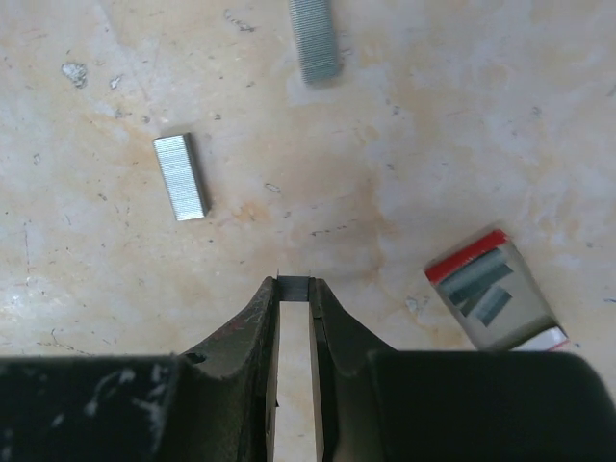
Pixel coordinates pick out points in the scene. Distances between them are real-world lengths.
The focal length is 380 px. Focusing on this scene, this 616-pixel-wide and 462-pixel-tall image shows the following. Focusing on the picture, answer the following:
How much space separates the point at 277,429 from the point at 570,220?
181mm

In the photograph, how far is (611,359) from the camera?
0.635 feet

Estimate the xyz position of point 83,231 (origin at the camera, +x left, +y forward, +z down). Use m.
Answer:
(0.099, 0.164, -0.001)

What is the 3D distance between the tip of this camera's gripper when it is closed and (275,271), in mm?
26

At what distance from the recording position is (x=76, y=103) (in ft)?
0.47

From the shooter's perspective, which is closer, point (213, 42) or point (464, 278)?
point (213, 42)

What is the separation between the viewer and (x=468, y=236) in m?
0.17

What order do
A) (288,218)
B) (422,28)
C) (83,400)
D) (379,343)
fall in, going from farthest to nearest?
1. (288,218)
2. (422,28)
3. (379,343)
4. (83,400)

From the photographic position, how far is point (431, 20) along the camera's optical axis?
13.5cm

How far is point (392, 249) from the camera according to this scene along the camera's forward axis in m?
0.17

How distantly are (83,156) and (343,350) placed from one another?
0.14m

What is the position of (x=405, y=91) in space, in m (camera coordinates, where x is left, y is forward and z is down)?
(-0.038, 0.144, -0.055)

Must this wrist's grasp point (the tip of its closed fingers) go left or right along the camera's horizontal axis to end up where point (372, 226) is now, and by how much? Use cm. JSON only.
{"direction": "right", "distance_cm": 3.2}

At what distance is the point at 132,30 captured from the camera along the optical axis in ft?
0.44

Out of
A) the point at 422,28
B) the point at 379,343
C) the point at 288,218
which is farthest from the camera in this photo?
the point at 288,218

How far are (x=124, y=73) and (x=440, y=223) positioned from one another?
0.462 ft

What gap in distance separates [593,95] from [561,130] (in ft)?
0.05

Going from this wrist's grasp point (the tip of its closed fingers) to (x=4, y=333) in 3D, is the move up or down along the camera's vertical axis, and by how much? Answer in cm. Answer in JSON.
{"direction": "down", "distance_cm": 2.9}

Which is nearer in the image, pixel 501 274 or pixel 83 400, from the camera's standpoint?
pixel 83 400

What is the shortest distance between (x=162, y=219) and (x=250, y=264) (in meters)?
0.04

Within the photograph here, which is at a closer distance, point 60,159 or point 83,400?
point 83,400

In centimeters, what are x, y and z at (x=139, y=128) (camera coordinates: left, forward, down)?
(6.7, 14.8, -4.2)

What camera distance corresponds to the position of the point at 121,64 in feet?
0.46

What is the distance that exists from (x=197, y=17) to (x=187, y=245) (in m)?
0.09

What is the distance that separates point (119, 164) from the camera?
15.3 cm

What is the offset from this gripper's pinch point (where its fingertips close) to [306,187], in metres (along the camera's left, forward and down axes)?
(-0.003, 0.009, -0.040)

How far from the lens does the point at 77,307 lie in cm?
17.9
